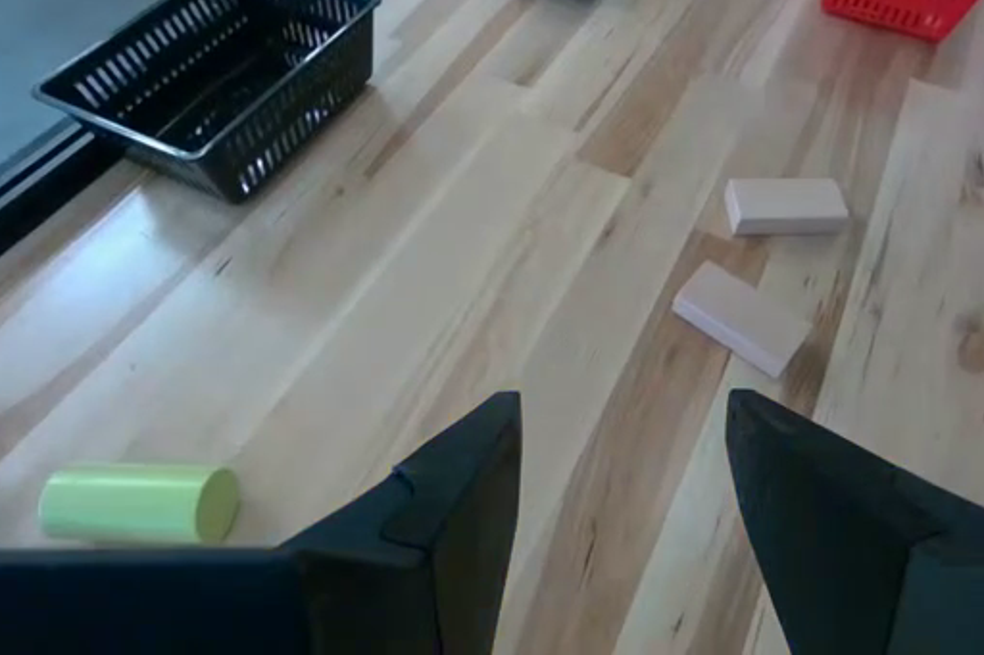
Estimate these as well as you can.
(1) How much lateral travel brings the tool tip in line with the lime cylinder? Give it in mm.
Solution: 176 left
(2) how far in front of the tool tip is the lime cylinder, along the approach
Give it in mm. Leave out the unit.
Solution: 98
(3) Is moving up or moving down in the wrist cam view what aims the gripper at the lime cylinder?
Solution: down
